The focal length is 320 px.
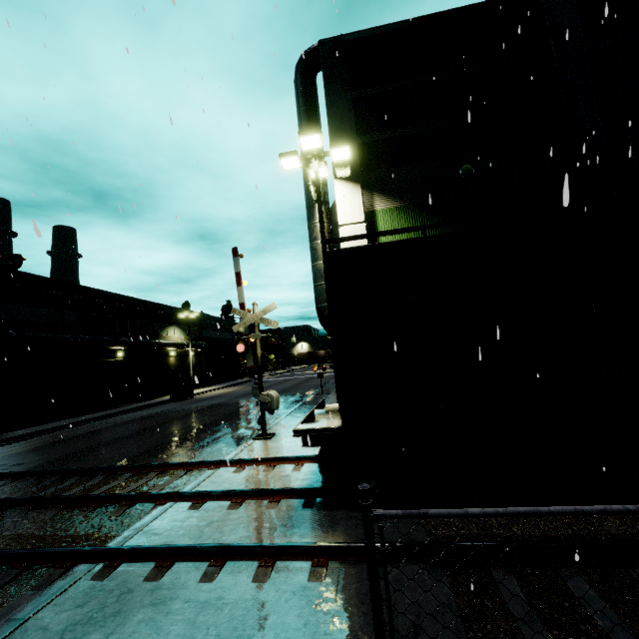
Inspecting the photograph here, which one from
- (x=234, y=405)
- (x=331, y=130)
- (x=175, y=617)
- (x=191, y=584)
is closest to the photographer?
(x=175, y=617)

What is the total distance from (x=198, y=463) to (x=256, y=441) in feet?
8.89

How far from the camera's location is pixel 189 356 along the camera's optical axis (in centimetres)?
4366

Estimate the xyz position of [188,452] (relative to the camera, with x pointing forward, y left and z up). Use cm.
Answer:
(1199, 493, -500)

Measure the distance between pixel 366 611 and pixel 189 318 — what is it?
41286mm

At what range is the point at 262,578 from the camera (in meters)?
4.22

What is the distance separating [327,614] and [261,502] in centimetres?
328

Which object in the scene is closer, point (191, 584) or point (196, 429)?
point (191, 584)

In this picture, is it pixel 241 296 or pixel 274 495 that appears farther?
pixel 241 296

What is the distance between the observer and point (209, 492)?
680 centimetres

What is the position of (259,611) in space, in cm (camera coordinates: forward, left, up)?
(368, 70, -337)

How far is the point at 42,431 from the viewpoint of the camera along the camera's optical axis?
19531 millimetres

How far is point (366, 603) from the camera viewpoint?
365 cm

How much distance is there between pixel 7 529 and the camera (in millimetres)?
6809

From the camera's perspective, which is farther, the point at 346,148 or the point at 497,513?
the point at 346,148

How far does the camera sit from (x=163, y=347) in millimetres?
36281

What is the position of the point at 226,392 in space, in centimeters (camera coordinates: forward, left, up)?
(3650, 1066, -838)

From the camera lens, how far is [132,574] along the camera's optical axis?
459 centimetres

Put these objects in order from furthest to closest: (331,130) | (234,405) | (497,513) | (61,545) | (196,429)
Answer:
(234,405) > (196,429) > (331,130) > (61,545) > (497,513)

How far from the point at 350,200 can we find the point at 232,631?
37.4 ft

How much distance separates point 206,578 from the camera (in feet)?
14.2

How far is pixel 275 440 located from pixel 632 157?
50.5 ft

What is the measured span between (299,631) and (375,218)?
434 inches
